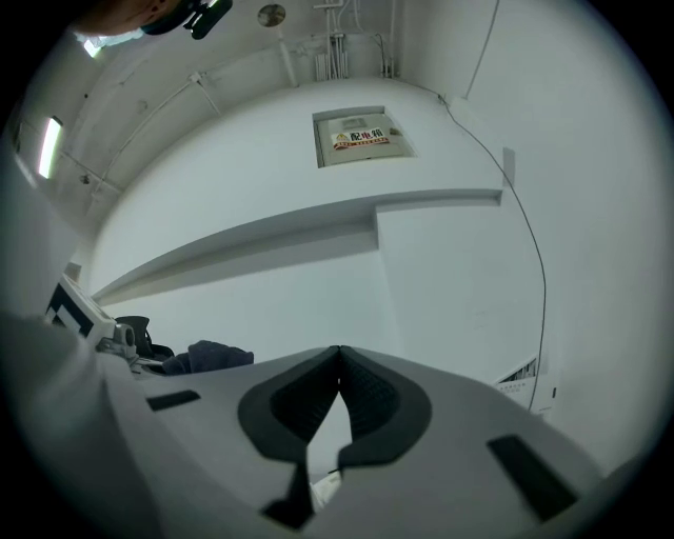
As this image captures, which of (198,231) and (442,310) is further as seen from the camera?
(198,231)

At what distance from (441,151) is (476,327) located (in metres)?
0.778

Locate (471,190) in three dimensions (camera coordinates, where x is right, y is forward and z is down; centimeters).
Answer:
(55.7, 52.3, -33.0)

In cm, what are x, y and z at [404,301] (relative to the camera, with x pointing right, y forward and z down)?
(21.3, 49.6, 11.2)

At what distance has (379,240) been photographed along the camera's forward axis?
0.618 m

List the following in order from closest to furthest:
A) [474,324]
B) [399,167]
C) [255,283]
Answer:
[474,324] < [399,167] < [255,283]

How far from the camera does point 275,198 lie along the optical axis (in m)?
0.572

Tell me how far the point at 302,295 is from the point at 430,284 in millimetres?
479

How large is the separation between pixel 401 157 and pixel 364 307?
2.292 feet

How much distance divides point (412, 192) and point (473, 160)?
448 millimetres

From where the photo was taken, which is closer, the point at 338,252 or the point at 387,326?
the point at 387,326

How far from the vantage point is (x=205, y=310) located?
64.4 centimetres

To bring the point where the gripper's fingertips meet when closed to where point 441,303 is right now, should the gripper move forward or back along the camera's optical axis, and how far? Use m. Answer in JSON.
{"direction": "forward", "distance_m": 0.376}

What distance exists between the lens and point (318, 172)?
0.586 meters

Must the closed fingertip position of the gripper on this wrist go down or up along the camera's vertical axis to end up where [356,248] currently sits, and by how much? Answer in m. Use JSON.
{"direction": "up", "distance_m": 0.131}

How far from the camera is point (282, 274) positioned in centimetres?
65.5

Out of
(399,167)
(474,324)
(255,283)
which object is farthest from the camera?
(255,283)

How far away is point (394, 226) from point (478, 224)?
15.29 inches

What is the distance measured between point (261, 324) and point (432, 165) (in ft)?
3.252

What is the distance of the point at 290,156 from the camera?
632 millimetres

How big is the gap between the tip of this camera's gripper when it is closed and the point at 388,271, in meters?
0.497

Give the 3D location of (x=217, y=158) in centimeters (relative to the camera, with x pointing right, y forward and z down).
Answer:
(-75.0, 71.6, -66.9)

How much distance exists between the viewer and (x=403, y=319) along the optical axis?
48.4 centimetres

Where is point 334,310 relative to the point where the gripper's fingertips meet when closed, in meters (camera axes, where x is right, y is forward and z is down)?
(-0.015, 0.501, 0.113)

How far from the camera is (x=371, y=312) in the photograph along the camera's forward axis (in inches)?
23.44

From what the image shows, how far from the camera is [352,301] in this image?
61.0 centimetres

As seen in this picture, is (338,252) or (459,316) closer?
(459,316)
